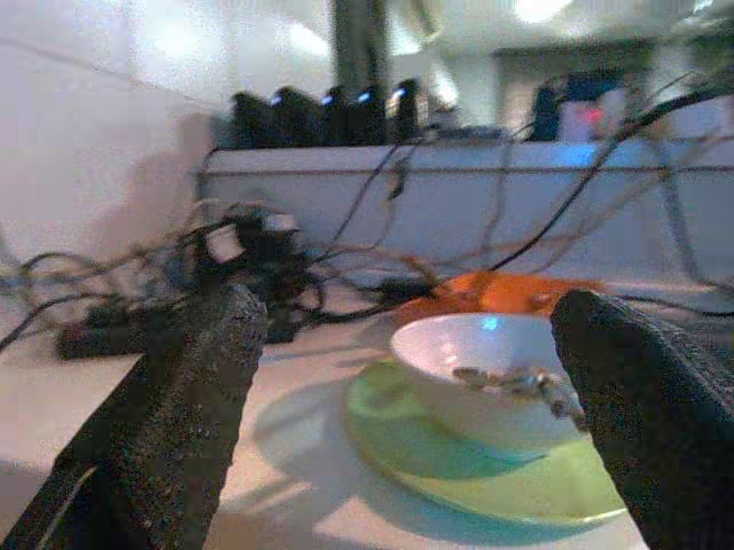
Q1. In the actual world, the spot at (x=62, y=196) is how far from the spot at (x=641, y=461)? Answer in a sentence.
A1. Measured point to point, the spot at (x=62, y=196) and the spot at (x=641, y=461) are 68.8 cm apart.

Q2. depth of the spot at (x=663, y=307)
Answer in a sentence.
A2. The camera's distance to the spot at (x=663, y=307) comes out to 62.4 cm.

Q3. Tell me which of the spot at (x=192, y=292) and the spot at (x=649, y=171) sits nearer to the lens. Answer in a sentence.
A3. In the comparison between the spot at (x=192, y=292) and the spot at (x=649, y=171), the closer to the camera is the spot at (x=649, y=171).

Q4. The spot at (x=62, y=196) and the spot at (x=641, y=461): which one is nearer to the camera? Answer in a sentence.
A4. Of the spot at (x=641, y=461) and the spot at (x=62, y=196), the one nearer the lens is the spot at (x=641, y=461).

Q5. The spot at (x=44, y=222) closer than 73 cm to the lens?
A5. Yes

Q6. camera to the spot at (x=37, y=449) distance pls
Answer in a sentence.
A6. The spot at (x=37, y=449) lies at roughly 32.8 cm from the camera.

